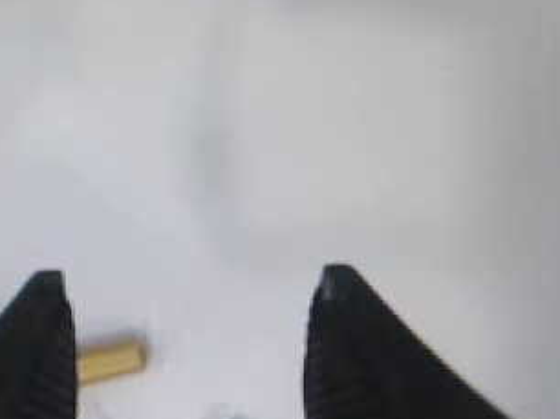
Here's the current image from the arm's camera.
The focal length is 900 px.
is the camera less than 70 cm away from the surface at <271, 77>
Yep.
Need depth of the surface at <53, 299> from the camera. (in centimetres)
10.6 cm.
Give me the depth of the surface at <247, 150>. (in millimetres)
326 mm.
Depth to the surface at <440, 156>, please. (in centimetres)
32.2 cm.
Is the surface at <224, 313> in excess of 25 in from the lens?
Nope.
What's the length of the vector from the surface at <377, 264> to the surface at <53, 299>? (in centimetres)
22.7 cm.
